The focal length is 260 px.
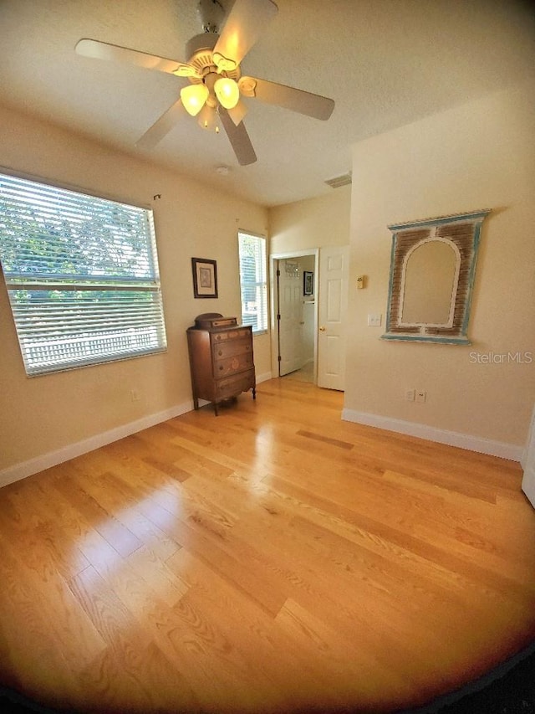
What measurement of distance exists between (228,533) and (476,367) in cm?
221

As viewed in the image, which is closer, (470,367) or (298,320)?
(470,367)

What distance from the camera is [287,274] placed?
432 centimetres

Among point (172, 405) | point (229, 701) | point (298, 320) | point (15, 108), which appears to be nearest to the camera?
point (229, 701)

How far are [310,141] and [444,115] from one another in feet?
3.23

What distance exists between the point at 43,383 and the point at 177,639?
1.97 m

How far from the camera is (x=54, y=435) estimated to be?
2.16m

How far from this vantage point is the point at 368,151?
228 cm

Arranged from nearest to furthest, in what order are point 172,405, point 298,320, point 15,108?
point 15,108 → point 172,405 → point 298,320

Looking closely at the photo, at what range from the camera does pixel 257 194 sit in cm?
342

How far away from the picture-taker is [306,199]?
3.60 meters

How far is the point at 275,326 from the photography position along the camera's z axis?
14.1 ft

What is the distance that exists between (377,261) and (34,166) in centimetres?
279

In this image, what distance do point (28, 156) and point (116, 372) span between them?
5.69 ft

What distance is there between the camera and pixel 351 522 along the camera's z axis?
5.06ft

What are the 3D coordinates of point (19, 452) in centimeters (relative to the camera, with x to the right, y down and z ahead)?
(-188, 72, 200)

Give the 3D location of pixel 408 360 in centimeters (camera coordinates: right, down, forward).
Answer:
(129, 3, 241)

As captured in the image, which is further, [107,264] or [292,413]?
[292,413]

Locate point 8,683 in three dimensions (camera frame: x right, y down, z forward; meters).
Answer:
(-0.91, 1.15, 0.93)

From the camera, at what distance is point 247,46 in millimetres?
1037

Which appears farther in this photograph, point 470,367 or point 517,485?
point 470,367

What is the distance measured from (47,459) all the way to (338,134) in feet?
11.6

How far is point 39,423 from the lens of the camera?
208cm
